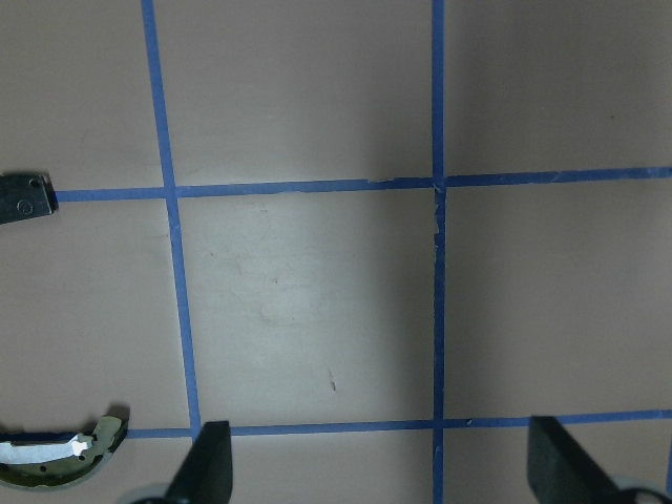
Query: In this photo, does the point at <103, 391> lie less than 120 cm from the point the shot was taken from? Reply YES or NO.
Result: YES
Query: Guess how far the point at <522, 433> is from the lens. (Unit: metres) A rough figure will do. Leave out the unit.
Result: 0.49
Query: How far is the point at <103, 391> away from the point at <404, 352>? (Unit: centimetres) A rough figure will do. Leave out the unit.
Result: 30
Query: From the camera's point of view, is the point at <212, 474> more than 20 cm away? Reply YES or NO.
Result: NO
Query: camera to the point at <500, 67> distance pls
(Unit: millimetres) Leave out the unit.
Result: 411
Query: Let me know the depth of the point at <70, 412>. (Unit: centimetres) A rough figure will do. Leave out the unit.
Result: 48
